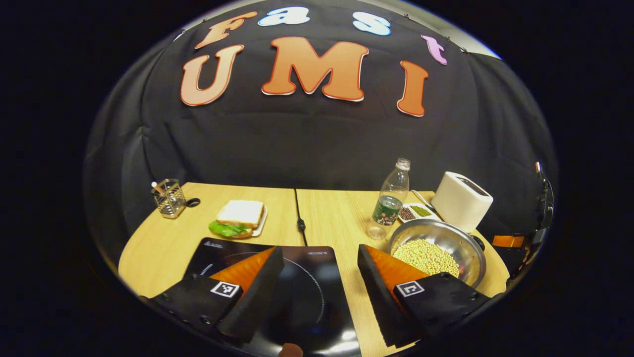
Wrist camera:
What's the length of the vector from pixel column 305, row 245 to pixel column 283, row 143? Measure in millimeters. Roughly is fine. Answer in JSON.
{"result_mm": 394}
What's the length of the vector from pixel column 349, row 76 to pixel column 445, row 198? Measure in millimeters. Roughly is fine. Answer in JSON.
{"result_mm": 597}
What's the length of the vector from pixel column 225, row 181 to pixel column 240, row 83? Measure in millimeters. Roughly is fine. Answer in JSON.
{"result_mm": 462}
